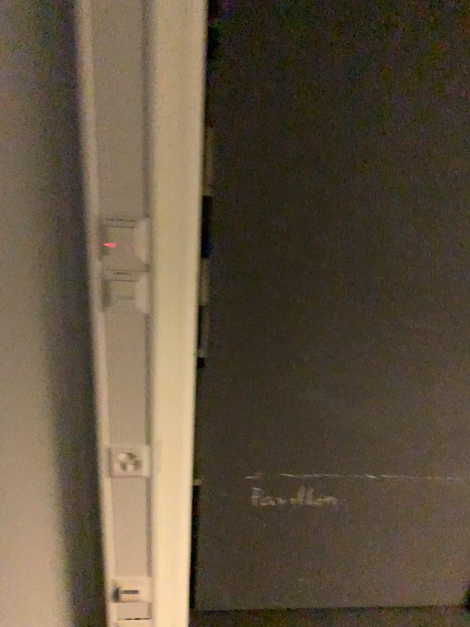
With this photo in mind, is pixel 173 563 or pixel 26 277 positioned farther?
pixel 173 563

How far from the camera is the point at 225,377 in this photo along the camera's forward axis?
127 centimetres

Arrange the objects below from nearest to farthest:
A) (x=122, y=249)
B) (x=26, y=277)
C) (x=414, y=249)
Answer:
(x=122, y=249)
(x=26, y=277)
(x=414, y=249)

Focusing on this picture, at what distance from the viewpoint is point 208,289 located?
1173mm

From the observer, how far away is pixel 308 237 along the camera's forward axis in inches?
45.1

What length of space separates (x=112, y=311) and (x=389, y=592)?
1280mm

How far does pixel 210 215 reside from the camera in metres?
1.08

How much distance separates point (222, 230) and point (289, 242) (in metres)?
0.15

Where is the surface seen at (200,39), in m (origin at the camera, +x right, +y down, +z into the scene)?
(-0.06, -0.45, 0.87)

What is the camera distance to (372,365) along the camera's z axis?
129cm

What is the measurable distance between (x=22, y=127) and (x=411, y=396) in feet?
3.56

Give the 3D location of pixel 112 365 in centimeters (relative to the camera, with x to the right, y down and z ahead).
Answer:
(-25, 12, 107)

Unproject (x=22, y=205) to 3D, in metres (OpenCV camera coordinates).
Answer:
(-0.41, -0.20, 1.01)

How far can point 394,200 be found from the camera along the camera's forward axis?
1122 millimetres

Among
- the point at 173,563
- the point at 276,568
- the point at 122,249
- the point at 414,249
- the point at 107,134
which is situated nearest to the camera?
the point at 107,134

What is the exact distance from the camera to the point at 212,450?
1.35 metres

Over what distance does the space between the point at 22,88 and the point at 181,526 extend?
110 centimetres

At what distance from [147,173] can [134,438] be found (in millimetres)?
567

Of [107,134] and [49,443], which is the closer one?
[107,134]

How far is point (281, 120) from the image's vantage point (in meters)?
1.04

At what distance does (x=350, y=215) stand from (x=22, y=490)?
1.01 metres

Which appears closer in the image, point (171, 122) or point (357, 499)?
point (171, 122)

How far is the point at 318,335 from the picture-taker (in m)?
1.25
